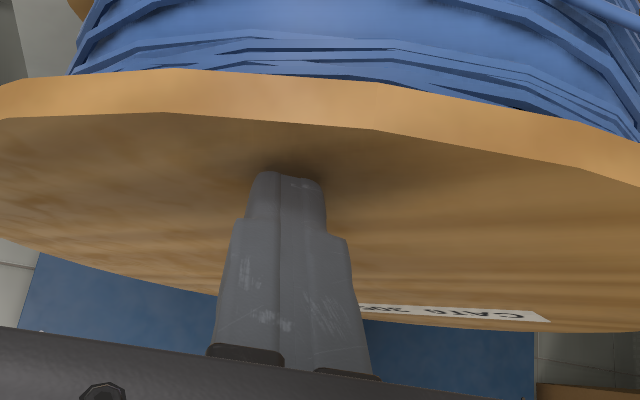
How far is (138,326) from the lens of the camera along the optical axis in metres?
0.960

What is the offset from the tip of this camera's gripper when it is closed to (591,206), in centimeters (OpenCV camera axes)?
(8.6, 0.1, -1.3)

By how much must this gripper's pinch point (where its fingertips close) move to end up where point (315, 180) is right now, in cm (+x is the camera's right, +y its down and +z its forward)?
(1.0, -0.7, -0.3)

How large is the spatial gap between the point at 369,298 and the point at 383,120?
276 mm

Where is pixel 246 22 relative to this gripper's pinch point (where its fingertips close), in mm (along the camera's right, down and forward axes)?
(-16, -67, 36)

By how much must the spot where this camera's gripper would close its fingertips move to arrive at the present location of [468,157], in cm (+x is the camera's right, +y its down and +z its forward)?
(4.6, -1.1, -3.2)

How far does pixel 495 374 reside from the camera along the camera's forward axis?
1.276 meters

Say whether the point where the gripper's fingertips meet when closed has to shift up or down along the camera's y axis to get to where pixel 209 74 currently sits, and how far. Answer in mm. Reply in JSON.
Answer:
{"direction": "up", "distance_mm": 31}

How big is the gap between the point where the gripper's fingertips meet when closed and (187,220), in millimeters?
81

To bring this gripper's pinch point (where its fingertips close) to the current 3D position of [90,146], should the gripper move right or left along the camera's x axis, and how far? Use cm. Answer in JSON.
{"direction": "left", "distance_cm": 5.6}

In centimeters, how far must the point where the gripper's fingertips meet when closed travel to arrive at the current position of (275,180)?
1.4

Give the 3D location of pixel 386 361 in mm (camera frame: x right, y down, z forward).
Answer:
(152, 370, 1158)

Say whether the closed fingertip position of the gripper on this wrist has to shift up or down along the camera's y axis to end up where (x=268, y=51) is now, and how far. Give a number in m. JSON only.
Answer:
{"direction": "up", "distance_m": 0.053}

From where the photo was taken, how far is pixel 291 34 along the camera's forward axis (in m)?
0.176

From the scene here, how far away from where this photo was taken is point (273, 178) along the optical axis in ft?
0.463

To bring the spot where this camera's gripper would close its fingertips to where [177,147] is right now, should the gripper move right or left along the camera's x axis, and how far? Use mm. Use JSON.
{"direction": "left", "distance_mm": 28}

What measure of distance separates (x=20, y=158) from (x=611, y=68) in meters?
0.228

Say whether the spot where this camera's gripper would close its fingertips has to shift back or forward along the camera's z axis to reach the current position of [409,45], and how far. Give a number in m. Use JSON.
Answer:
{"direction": "forward", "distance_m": 0.020}

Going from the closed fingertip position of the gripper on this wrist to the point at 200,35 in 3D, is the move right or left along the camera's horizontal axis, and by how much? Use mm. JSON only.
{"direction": "left", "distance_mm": 33}

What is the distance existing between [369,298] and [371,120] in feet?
0.908
